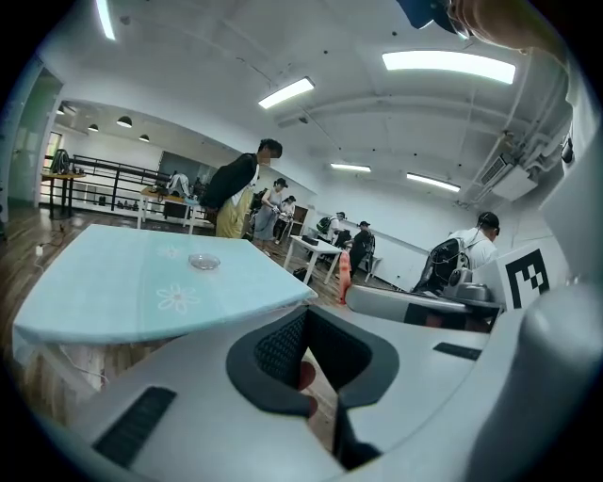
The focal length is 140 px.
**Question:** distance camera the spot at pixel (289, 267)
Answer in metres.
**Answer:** 2.74 metres

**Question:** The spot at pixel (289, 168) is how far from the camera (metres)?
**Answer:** 4.22 metres

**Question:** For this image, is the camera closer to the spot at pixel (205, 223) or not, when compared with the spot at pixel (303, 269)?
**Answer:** no

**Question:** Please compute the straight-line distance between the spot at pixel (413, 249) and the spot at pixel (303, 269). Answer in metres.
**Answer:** 3.32 metres

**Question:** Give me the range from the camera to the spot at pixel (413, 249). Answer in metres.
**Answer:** 3.52 metres

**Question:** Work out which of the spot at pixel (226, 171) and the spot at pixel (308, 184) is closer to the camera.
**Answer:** the spot at pixel (226, 171)

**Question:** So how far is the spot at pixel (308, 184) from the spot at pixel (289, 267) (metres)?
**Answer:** 3.47 metres

